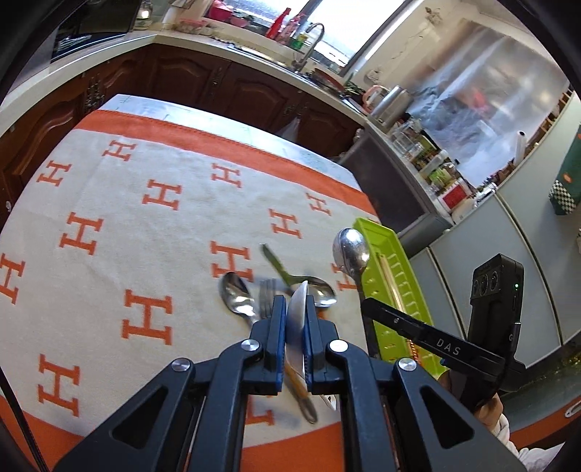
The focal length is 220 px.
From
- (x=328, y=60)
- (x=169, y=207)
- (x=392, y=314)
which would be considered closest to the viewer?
(x=392, y=314)

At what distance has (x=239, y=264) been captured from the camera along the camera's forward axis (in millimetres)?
244

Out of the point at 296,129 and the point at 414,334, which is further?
the point at 296,129

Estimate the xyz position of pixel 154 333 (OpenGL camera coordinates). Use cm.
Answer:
(-11.5, -7.4, -15.4)

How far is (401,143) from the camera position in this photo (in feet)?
2.965

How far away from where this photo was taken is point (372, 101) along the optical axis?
3.679 ft

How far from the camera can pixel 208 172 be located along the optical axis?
0.299 meters

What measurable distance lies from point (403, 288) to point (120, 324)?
42.4cm

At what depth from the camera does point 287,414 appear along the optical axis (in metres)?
0.170

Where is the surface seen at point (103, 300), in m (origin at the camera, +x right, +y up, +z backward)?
(-0.162, -0.047, -0.141)

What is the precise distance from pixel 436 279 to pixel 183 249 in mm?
771

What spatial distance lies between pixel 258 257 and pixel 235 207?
0.253 feet

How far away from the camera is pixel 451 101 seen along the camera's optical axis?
2.699 feet

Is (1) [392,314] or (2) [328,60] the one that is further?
(2) [328,60]

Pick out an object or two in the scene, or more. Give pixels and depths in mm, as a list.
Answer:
- worktop cloth (109, 203): 187 mm
- white ceramic spoon (296, 319): 100 mm

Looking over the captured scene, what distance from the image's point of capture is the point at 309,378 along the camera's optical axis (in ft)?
0.226

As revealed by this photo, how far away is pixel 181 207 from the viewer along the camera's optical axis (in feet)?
0.793

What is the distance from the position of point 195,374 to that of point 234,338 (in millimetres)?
136
